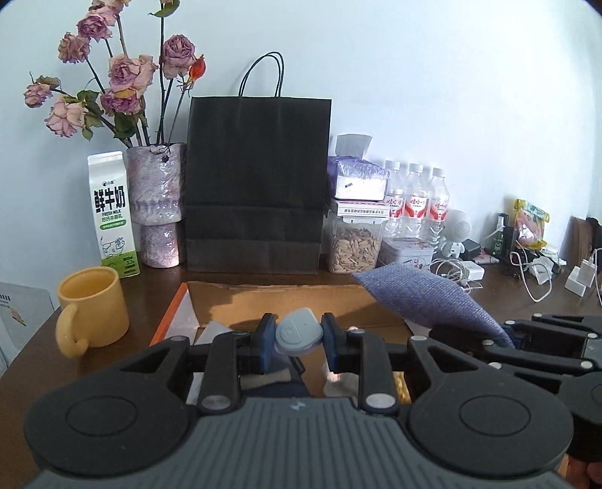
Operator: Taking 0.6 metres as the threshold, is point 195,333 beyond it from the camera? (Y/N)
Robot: N.
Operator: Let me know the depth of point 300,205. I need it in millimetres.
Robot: 496 millimetres.
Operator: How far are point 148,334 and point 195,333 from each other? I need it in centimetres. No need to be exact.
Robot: roughly 7 centimetres
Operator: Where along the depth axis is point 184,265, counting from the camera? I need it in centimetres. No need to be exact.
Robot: Point 184,265 sits about 54 centimetres away.
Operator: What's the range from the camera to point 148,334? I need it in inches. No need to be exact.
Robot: 13 inches or so.
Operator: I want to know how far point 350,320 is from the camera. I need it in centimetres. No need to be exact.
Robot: I'd say 38 centimetres.
